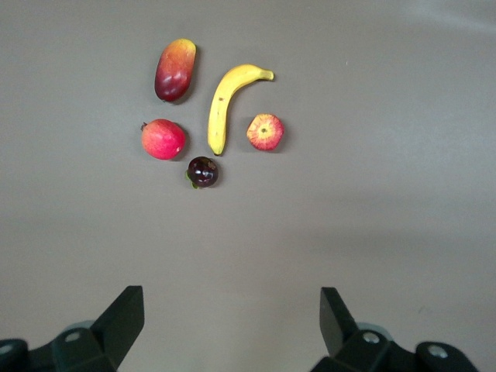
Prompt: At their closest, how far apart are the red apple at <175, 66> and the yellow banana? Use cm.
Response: 5

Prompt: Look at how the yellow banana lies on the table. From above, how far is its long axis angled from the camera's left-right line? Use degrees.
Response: 55

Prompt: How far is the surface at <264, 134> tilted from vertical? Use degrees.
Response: 86

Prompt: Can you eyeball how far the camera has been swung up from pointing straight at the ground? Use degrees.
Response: 7

